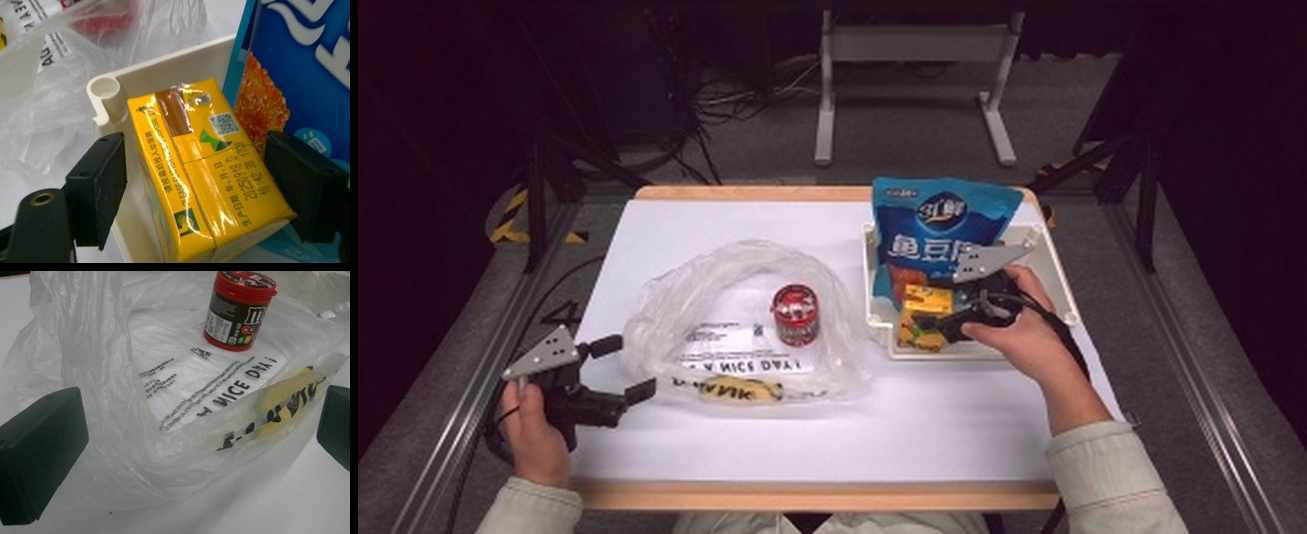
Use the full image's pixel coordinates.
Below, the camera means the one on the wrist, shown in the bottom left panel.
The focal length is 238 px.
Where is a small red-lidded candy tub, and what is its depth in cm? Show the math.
Location: (236, 308)
Edge pixels: (210, 303), (264, 316)
Apparent size = √((264 - 210)² + (316 - 303)²) = 56 px
Actual size ≈ 5.9 cm
Depth = focal length × actual size / apparent size = 238 × 5.9 / 56 = 25.1 cm
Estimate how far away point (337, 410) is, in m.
0.08
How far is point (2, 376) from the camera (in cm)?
20.2
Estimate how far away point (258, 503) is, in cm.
15.6
